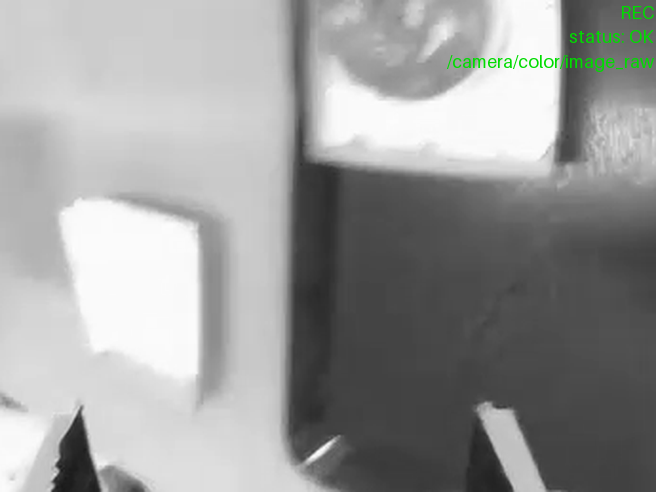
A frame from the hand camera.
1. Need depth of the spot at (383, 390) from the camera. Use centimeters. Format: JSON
{"value_cm": 41.2}
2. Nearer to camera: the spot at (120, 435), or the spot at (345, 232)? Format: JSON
{"value": "spot at (345, 232)"}
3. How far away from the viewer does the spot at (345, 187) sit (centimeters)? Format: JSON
{"value_cm": 39.8}
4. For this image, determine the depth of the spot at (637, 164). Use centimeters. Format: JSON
{"value_cm": 30.5}
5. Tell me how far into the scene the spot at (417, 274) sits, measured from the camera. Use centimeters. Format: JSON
{"value_cm": 38.3}
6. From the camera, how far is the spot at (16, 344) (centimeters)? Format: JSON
{"value_cm": 66.8}
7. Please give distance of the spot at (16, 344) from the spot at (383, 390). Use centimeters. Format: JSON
{"value_cm": 44.3}
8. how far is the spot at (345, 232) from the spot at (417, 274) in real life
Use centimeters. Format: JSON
{"value_cm": 5.1}
